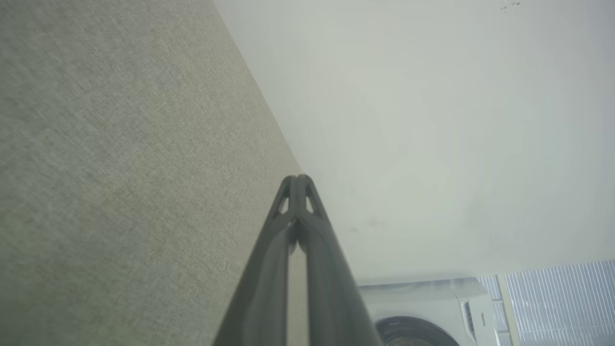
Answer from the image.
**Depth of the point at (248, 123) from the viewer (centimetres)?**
32 centimetres.

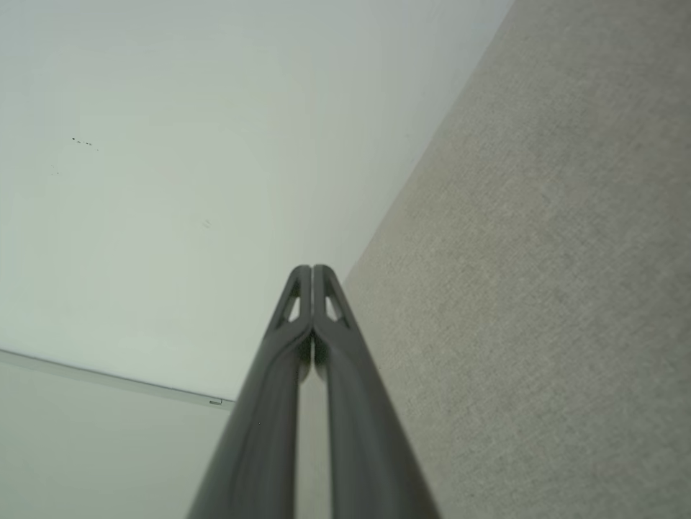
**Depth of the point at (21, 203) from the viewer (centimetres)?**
64 centimetres.

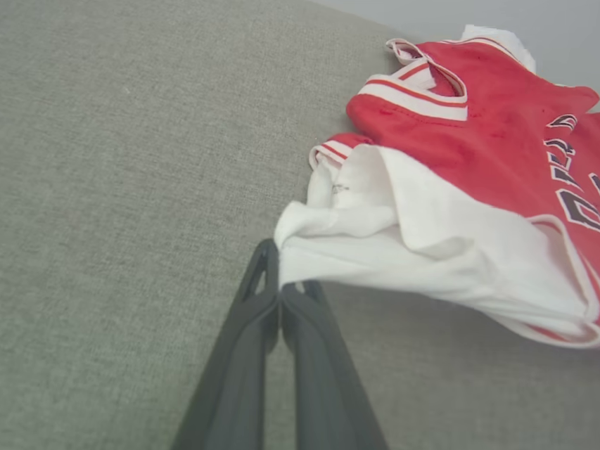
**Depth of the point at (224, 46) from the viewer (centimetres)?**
26 centimetres.

